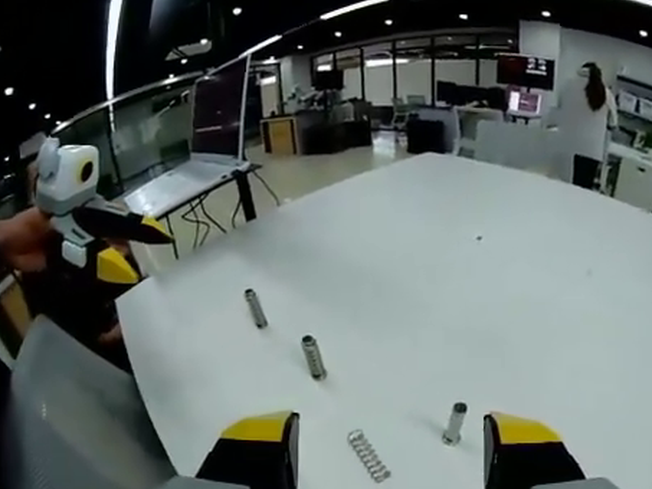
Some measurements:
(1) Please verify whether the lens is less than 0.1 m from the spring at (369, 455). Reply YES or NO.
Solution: NO.
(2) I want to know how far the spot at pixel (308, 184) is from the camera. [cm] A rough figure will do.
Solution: Approximately 358 cm.
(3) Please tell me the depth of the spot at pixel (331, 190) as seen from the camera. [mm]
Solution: Approximately 864 mm.
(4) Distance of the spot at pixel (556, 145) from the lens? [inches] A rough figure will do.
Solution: Approximately 39 in.
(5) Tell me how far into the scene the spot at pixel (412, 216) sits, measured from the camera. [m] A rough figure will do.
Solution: Approximately 0.64 m.
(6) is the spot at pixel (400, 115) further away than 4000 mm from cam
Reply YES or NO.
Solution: YES.
